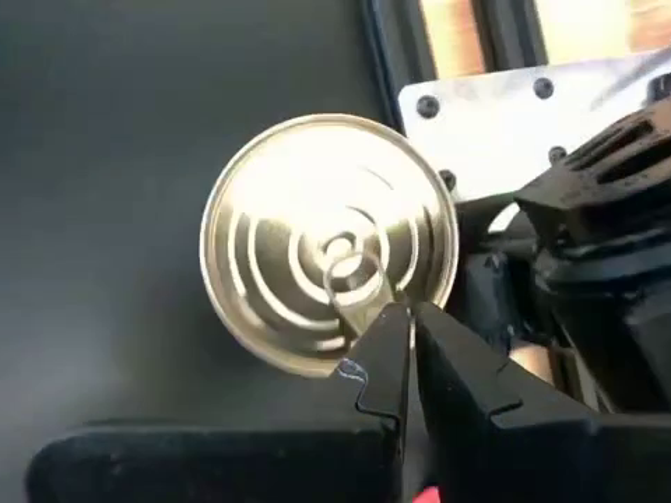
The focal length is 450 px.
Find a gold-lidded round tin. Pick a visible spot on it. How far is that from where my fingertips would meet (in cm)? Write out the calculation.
Where the fingertips would meet: at (421, 330), depth: about 10.9 cm
Gold-lidded round tin: at (327, 193), depth: about 14.3 cm
Forward = object depth - fingertip depth = 14.3 - 10.9 = 3.4 cm
Right of the fingertips: about -2.6 cm
Down from the fingertips: about -3.7 cm
Total distance = sqrt(forward^2 + right^2 + down^2) = sqrt(3.4^2 + (-2.6)^2 + (-3.7)^2) = 5.7 cm
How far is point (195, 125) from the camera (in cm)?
18.5
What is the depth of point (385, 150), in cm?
14.5
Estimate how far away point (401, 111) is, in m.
0.20
